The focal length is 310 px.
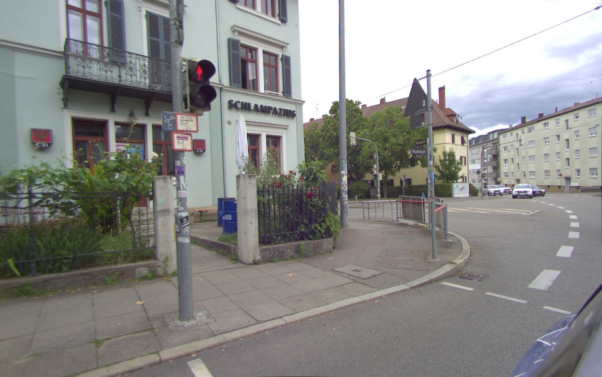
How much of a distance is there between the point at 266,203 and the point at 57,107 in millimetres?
6741

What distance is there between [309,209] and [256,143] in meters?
6.95

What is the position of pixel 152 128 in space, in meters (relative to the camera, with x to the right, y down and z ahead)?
(-4.87, -1.85, 10.50)

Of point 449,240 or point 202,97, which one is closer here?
point 202,97

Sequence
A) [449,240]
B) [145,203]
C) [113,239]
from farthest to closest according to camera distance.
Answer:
[145,203]
[449,240]
[113,239]

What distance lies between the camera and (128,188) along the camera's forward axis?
15.8 feet

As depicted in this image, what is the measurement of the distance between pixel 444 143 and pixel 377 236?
123 feet

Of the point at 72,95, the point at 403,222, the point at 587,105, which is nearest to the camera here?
the point at 72,95

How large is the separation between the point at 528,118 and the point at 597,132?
2449 centimetres

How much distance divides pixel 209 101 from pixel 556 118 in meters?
68.6

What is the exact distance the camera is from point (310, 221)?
7241 mm

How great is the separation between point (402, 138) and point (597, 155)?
32.7m

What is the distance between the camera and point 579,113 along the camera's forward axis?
48.7m

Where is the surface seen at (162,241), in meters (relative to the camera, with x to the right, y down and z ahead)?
(-3.48, 1.40, 8.06)

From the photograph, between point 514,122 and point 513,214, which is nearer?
point 513,214

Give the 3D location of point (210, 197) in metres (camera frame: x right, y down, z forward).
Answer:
(-3.19, 0.43, 11.50)

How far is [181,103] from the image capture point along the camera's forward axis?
3.54m

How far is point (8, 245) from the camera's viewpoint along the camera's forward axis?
4227mm

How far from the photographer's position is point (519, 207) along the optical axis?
60.1 feet

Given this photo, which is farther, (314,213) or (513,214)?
(513,214)

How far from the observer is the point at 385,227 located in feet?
38.4

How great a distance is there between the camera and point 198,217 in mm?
11135

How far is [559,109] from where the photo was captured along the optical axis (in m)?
61.8
